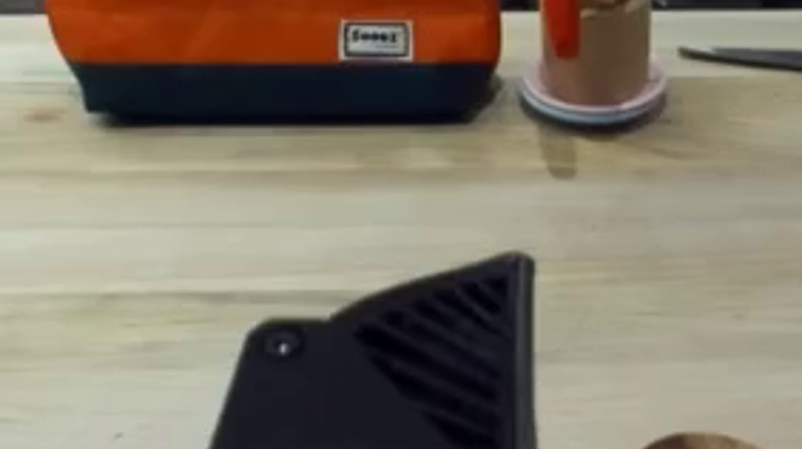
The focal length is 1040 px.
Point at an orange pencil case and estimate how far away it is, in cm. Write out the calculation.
Location: (277, 15)
Endpoints: (49, 17), (499, 17)
Apparent size = 499 − 49 = 450 px
Actual size ≈ 23.0 cm
Depth = focal length × actual size ÷ apparent size = 1040 × 23.0 ÷ 450 = 53.2 cm
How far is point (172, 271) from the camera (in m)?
0.45
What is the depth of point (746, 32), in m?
0.64
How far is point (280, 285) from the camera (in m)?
0.45
